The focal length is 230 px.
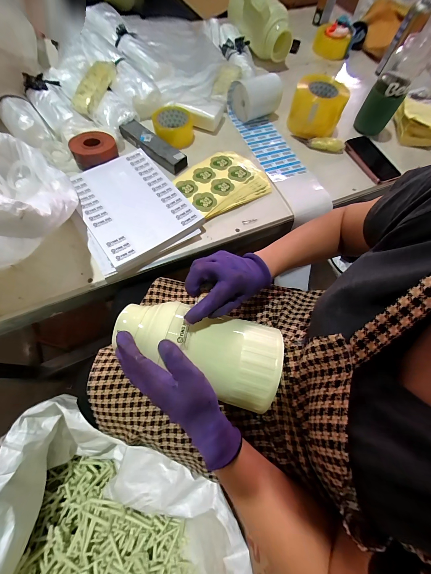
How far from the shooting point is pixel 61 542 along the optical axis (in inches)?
22.17

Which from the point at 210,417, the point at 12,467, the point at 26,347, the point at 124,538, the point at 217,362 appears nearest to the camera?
the point at 210,417

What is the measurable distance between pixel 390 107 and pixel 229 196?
0.498 meters

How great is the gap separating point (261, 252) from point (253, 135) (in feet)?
1.438

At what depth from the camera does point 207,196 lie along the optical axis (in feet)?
1.691

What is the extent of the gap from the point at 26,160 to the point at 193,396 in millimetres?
599

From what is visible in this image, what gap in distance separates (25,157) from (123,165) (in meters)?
0.199

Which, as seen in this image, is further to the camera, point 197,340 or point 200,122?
point 200,122

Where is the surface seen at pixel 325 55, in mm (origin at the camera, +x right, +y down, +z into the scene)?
(373, -789, 773)

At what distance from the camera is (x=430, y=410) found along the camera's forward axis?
0.184m

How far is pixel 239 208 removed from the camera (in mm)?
529

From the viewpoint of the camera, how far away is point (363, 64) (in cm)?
78.6

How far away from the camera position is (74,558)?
55.2 cm

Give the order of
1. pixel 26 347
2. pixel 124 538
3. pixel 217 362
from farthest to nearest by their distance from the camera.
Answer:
pixel 26 347
pixel 124 538
pixel 217 362

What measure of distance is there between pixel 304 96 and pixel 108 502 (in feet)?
3.940

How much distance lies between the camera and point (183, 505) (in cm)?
51.3

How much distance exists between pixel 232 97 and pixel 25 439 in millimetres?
996

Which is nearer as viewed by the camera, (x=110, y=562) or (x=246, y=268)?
(x=246, y=268)

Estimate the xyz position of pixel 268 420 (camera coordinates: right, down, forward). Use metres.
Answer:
(0.080, 0.204, 0.346)

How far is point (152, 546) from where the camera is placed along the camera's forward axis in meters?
0.569

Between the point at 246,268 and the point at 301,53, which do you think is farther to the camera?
the point at 301,53

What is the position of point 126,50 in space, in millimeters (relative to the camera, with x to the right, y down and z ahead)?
(-247, -658, 632)

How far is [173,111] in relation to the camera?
0.601 m
